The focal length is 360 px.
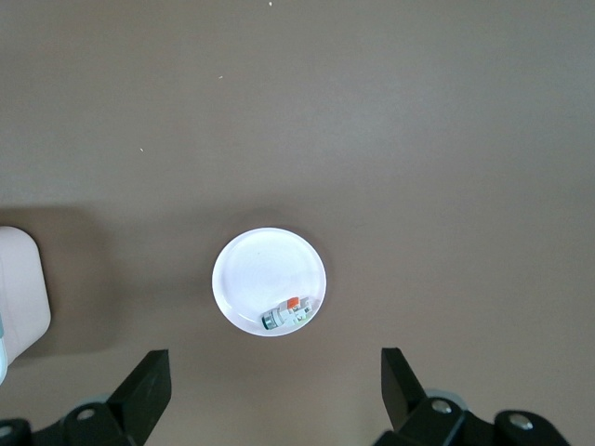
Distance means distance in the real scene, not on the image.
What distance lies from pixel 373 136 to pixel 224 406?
1.745 feet

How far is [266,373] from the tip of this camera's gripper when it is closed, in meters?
0.509

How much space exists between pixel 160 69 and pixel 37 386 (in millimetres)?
587

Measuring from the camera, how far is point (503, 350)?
625 millimetres

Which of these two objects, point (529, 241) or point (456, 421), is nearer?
point (456, 421)

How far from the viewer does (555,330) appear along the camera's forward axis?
619 mm

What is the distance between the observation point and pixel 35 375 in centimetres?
62.6

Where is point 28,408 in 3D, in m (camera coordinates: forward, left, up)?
(0.636, 0.483, -0.328)

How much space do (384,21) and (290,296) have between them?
0.452m

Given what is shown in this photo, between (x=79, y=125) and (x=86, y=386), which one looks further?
(x=86, y=386)

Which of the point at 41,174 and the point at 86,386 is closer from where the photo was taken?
the point at 41,174

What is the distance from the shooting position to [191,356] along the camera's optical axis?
622 millimetres

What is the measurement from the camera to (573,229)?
589 millimetres

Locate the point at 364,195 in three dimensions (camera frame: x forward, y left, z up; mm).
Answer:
(578, -105, 46)

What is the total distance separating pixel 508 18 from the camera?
1.752 feet

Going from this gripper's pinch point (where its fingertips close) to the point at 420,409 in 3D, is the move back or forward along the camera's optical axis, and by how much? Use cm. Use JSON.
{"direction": "back", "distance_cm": 5.9}

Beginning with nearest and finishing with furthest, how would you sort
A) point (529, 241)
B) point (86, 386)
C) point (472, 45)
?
point (472, 45), point (529, 241), point (86, 386)

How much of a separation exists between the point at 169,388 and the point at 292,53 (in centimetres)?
51.2

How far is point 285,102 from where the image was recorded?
55.2 centimetres

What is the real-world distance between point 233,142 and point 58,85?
0.281m

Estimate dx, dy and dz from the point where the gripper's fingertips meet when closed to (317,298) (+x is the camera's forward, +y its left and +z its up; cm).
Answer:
(42.9, -4.0, -6.3)

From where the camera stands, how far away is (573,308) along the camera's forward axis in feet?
2.009

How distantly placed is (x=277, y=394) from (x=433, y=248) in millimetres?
372

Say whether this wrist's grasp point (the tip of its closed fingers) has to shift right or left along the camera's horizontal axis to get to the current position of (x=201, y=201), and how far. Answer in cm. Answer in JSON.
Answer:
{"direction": "left", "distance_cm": 14.7}

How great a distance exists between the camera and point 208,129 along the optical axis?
0.558m

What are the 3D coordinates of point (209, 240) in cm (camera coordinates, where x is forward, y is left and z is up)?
(58.8, 14.7, -2.6)

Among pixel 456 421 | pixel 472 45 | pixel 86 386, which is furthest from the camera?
pixel 86 386
